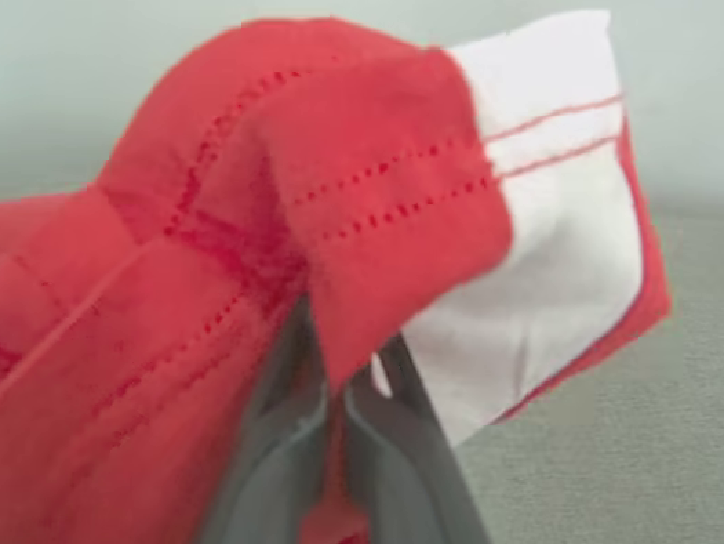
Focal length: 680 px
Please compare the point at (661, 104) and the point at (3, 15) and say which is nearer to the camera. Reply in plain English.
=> It looks like the point at (3, 15) is nearer.
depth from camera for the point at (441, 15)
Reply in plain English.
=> 445 mm or so.
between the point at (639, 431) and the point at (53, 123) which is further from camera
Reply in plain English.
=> the point at (53, 123)
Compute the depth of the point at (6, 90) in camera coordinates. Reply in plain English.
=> About 476 mm.
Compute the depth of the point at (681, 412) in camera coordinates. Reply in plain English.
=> The point at (681, 412) sits about 359 mm away.
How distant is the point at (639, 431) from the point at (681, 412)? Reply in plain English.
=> About 32 mm, straight-line.
